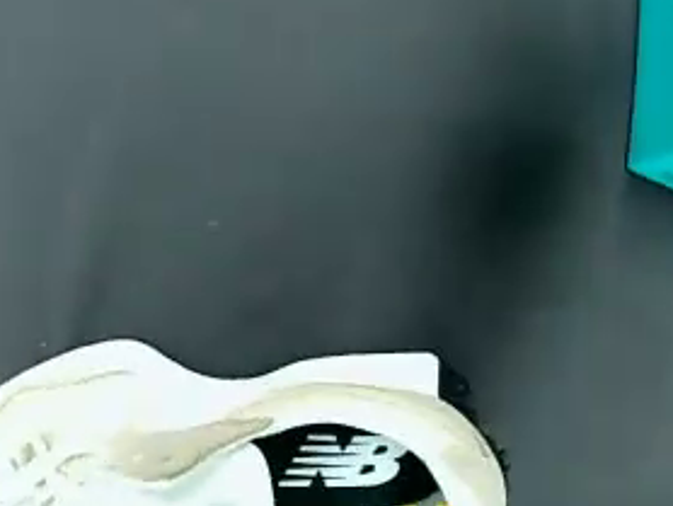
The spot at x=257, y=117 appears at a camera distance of 25.6 centimetres.
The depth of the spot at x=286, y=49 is 25.9 centimetres.
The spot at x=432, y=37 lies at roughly 26.4 centimetres from the camera.
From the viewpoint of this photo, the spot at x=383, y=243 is 25.7 centimetres away.
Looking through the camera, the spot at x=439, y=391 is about 25.3 centimetres away.
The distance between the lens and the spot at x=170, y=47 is 25.6 centimetres.
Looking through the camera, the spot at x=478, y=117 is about 26.3 centimetres away.
